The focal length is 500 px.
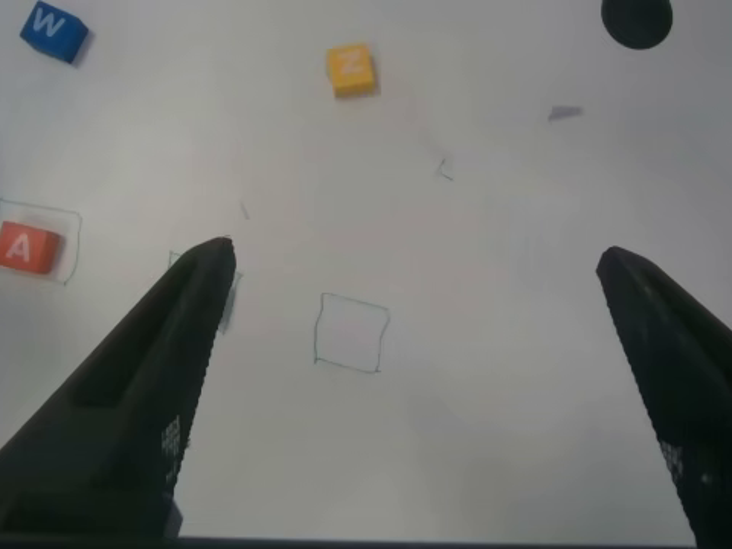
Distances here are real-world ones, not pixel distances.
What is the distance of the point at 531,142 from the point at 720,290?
0.19 metres

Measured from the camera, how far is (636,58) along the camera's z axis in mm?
383

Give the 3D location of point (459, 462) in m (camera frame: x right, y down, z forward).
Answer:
(0.067, 0.135, 0.350)

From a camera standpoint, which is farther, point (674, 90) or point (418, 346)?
point (674, 90)

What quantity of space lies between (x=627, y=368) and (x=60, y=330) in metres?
0.41

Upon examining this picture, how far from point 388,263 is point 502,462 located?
166mm

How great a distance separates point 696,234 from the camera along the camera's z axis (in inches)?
14.76

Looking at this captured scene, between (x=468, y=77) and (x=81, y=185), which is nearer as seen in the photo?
(x=81, y=185)

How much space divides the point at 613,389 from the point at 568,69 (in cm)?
24.7

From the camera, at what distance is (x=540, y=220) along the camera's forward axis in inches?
14.52

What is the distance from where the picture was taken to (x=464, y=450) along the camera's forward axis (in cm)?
35.1

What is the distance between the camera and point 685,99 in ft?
1.26

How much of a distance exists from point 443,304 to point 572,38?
231mm

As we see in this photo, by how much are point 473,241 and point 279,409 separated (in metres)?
0.18

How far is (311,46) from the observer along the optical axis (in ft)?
1.21

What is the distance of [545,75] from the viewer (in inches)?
14.87

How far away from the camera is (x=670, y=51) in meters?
0.39

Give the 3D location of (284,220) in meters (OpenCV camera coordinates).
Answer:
(-0.058, -0.039, 0.357)

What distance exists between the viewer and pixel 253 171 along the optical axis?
359 mm

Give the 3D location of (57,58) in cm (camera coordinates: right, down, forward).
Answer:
(-21.8, -15.2, 35.3)
